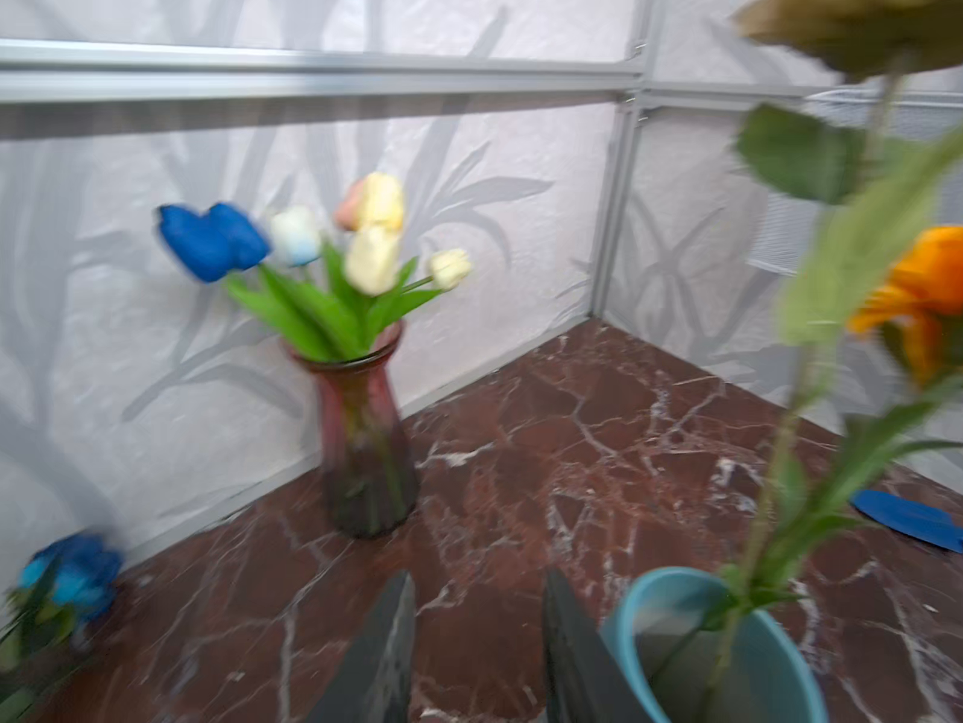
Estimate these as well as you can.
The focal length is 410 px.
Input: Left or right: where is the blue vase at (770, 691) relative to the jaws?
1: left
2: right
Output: 2
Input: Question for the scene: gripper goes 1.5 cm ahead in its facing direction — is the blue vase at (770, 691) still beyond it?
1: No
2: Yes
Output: 2
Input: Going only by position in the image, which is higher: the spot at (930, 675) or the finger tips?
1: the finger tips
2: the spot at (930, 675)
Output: 1
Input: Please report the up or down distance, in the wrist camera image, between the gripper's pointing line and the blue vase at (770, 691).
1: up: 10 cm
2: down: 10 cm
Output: 2
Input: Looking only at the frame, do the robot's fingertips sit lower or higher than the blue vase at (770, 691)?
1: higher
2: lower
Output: 1
